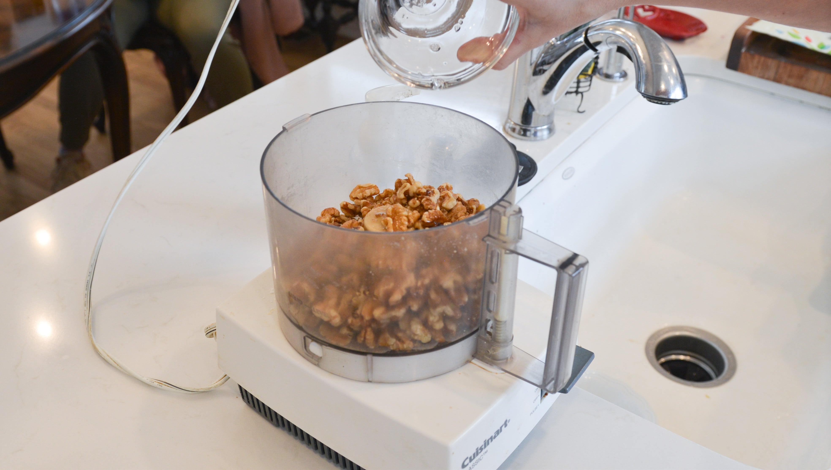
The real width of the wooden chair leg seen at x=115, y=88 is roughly 5 cm.
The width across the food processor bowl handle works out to 8 cm.
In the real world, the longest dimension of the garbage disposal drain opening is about 11 cm.
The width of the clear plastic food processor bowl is 22 cm.
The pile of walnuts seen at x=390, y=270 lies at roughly 71 cm from the camera.
